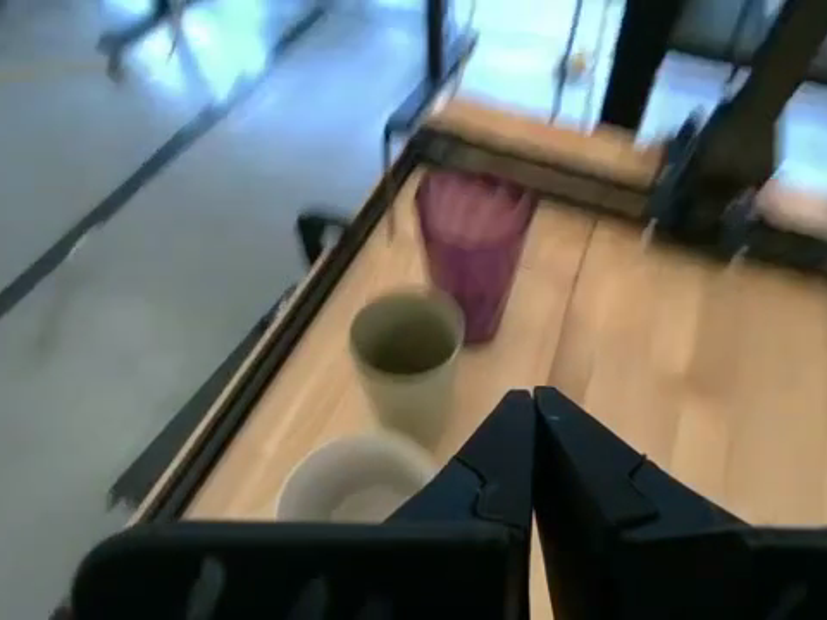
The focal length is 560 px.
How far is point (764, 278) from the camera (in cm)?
66.5
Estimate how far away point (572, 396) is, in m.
0.56
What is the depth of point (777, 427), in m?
0.55
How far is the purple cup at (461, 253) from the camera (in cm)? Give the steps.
Real size ≈ 7.7 cm
Edges: (424, 242), (513, 269)
Size in pixels = √((513 − 424)² + (269 − 242)²) = 93 px
Distance from the camera = focal length × real size / size in pixels = 560 × 7.7 / 93 = 46.4 cm
